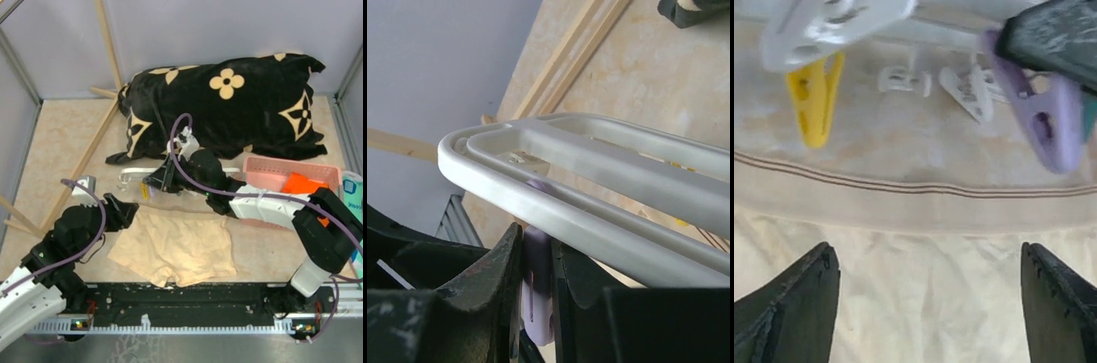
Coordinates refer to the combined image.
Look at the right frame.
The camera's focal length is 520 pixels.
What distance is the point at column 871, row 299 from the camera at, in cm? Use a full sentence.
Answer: From where the picture was taken, the point at column 871, row 299 is about 30.5 centimetres away.
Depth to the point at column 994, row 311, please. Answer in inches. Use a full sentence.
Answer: The camera sees the point at column 994, row 311 at a depth of 13.6 inches.
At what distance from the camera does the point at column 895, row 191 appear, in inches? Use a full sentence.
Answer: The depth of the point at column 895, row 191 is 13.3 inches.
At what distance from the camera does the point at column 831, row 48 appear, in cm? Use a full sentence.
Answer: Along the camera's viewing axis, the point at column 831, row 48 is 14.5 centimetres out.
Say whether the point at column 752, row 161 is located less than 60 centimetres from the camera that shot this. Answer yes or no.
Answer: yes
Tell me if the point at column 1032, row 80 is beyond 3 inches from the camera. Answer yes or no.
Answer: yes
